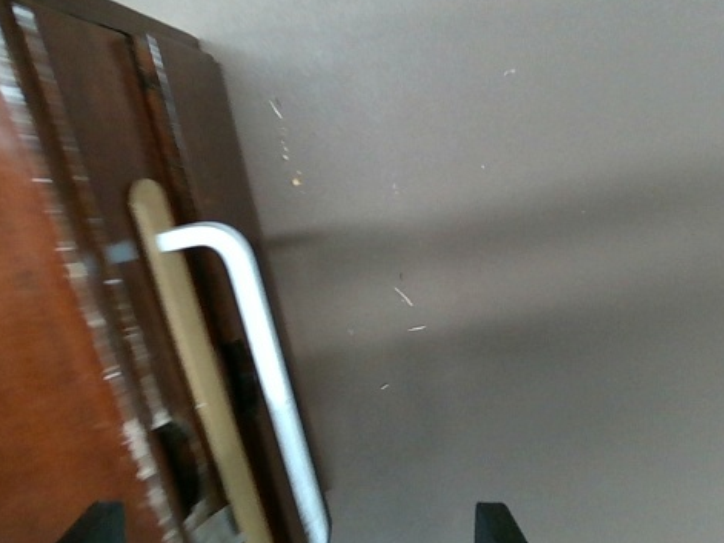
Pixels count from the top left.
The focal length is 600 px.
Input: The point at (23, 257) — depth in mm?
Output: 173
Input: In this picture, how far from the camera is the point at (503, 5) in mm?
Output: 348
Input: Give me the depth of the point at (429, 6). Give it in mm.
Output: 349
Input: which of the point at (358, 422) and the point at (500, 8) does the camera see from farther away
Output: point at (358, 422)
Input: From where this photo was taken, how far away is the point at (469, 129) in mm?
Output: 366
Input: What depth does the camera see the point at (343, 376) at in mm?
Output: 409
Input: How much distance lies between the point at (469, 129) and the point at (500, 8), point to point in mm?
Output: 69
